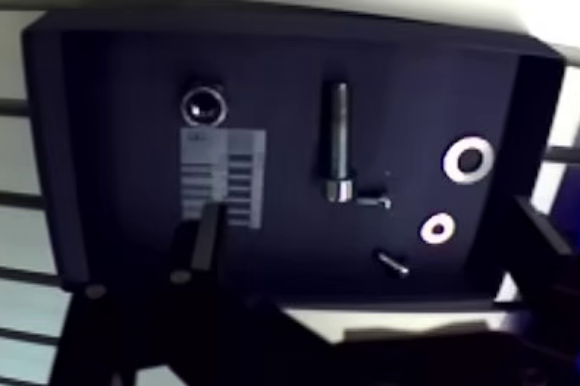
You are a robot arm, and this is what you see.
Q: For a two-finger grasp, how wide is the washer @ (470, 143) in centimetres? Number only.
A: 2.3
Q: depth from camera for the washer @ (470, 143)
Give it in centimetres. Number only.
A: 23.8
